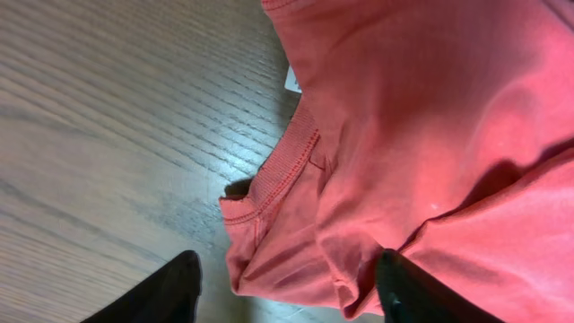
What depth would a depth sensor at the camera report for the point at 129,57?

15.7 centimeters

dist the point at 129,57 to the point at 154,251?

12.6 centimeters

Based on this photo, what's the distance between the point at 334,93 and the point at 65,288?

24.3 centimeters

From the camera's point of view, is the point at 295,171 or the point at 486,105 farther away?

the point at 295,171

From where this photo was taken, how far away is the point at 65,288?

21.8 centimeters

